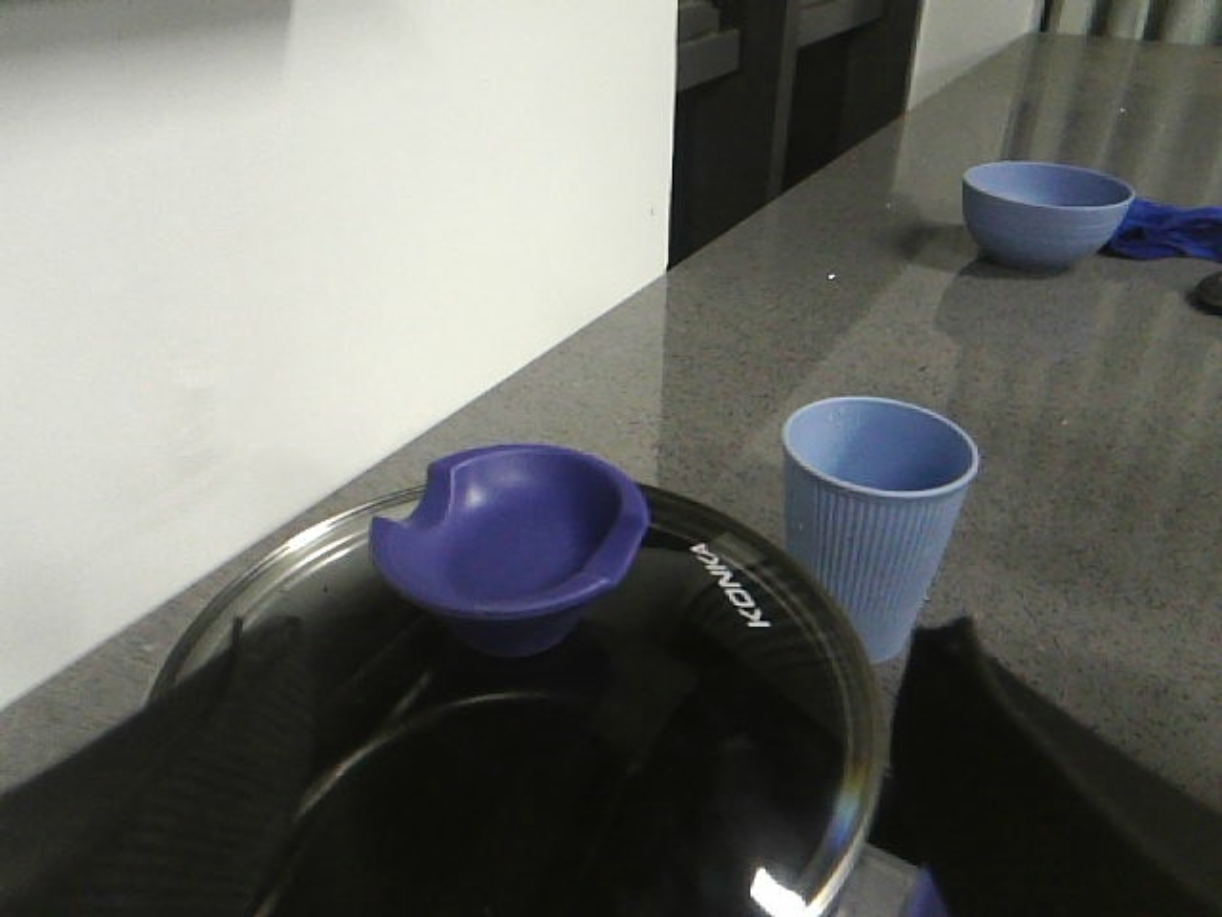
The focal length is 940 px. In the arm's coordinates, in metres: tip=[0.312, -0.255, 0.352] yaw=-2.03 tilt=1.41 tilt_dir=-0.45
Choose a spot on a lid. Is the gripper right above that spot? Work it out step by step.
Lid: pixel (676, 763)
Where the gripper would land: below the image
Error right in the image ≈ 0.017 m
Error up in the image ≈ 0.065 m
Image right, in the arm's axes = (cos(yaw), sin(yaw)) = (cos(-2.03), sin(-2.03)) = (-0.443, -0.896)
Image up, in the arm's axes = (-sin(yaw), cos(yaw)) = (0.896, -0.443)
Move = error right × image right + error up × image up = 0.017 × (-0.443, -0.896) + 0.065 × (0.896, -0.443) = (0.051, -0.044) m
Target = tip + move = (0.312, -0.255) + (0.051, -0.044) = (0.363, -0.299) m
Length of the move = √(0.051² + (-0.044)²) = 0.067 m
Lined up (within 0.02 m)? 0.067 ≥ 0.02, so no
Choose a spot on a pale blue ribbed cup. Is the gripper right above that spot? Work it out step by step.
Pale blue ribbed cup: pixel (881, 469)
Where the gripper would land: below the image
Error right in the image ≈ 0.128 m
Error up in the image ≈ 0.281 m
Image right, in the arm's axes = (cos(yaw), sin(yaw)) = (cos(-2.03), sin(-2.03)) = (-0.443, -0.896)
Image up, in the arm's axes = (-sin(yaw), cos(yaw)) = (0.896, -0.443)
Move = error right × image right + error up × image up = 0.128 × (-0.443, -0.896) + 0.281 × (0.896, -0.443) = (0.195, -0.239) m
Target = tip + move = (0.312, -0.255) + (0.195, -0.239) = (0.507, -0.494) m
Length of the move = √(0.195² + (-0.239)²) = 0.308 m
Lined up (within 0.02 m)? 0.308 ≥ 0.02, so no
